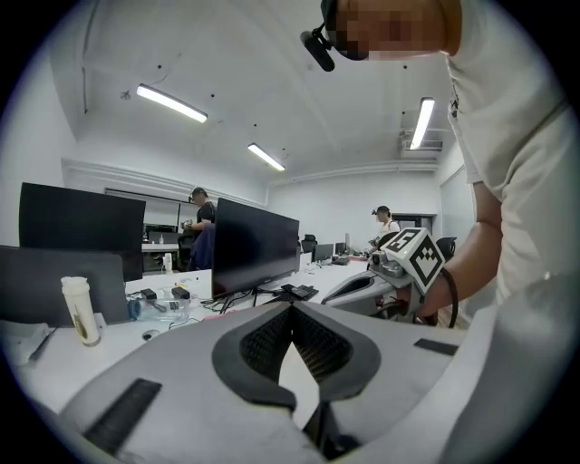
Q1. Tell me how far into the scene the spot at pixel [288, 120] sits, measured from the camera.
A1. 93.5 inches.

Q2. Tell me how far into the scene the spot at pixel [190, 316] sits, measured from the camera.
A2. 17.3 inches.

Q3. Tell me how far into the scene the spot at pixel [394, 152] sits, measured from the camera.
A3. 108.3 inches.

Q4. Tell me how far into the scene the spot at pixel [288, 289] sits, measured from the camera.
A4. 30.8 inches.

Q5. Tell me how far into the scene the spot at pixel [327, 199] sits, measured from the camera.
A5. 144.0 inches.

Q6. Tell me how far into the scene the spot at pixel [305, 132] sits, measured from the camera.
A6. 107.6 inches.

